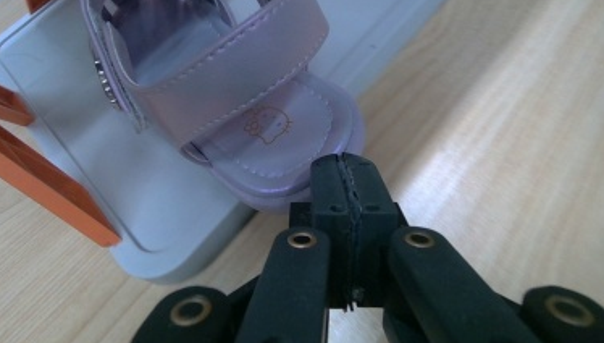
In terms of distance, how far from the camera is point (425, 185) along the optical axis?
0.417 feet

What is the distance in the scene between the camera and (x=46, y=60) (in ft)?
0.735

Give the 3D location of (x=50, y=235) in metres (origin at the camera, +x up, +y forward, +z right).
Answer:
(-0.030, 0.167, -0.120)

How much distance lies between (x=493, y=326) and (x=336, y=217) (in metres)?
0.034

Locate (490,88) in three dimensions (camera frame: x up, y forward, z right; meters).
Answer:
(0.033, 0.137, 0.074)

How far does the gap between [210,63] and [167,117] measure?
0.019m

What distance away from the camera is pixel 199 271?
0.136 meters

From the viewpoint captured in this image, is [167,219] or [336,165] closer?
[336,165]

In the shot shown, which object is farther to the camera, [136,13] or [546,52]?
[136,13]

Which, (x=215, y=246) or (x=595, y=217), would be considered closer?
(x=595, y=217)

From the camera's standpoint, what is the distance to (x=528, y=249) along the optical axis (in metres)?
0.109

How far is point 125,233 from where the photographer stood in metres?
0.140

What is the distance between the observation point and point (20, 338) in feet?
0.477

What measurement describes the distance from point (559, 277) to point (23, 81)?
0.292 meters

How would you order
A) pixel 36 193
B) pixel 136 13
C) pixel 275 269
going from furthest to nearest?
pixel 136 13, pixel 36 193, pixel 275 269

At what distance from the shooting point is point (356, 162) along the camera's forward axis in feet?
0.307

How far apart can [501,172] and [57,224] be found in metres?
0.195

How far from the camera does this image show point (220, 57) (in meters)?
0.086

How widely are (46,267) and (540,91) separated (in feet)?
0.723

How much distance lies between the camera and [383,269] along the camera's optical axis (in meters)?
0.076

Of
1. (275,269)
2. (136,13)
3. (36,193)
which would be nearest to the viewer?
(275,269)

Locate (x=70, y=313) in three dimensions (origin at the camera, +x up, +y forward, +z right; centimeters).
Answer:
(-5.8, 14.4, -9.5)
